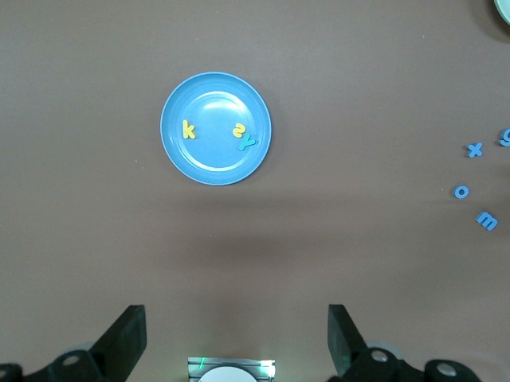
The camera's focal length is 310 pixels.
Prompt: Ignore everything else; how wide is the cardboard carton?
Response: no cardboard carton in view

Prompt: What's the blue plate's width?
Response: 19.9cm

